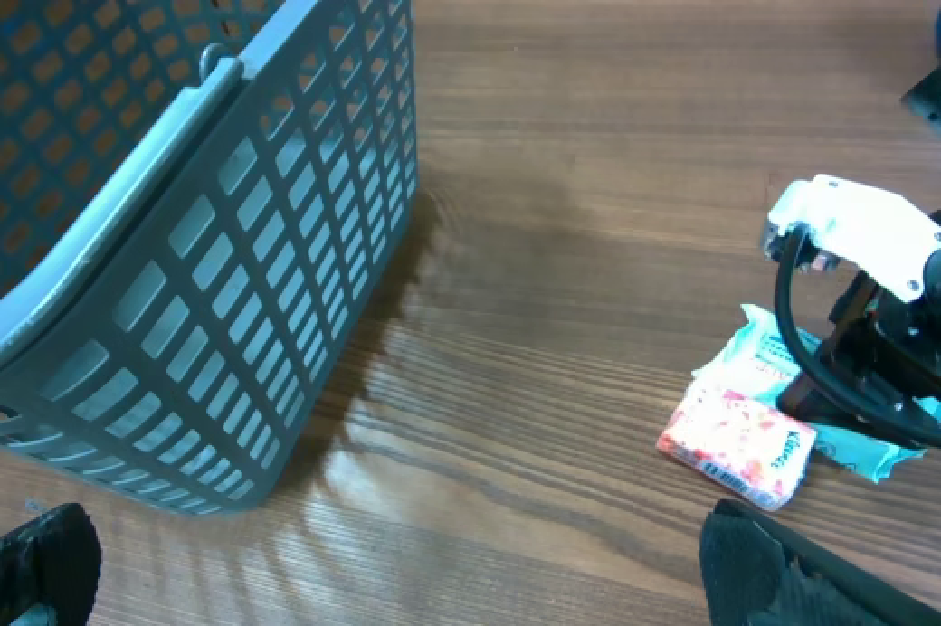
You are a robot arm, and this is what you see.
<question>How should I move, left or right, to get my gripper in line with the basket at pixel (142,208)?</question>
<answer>My answer: left.</answer>
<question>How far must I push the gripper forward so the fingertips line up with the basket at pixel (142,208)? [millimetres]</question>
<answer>Approx. 119 millimetres.</answer>
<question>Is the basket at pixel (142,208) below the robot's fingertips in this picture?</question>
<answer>No.</answer>
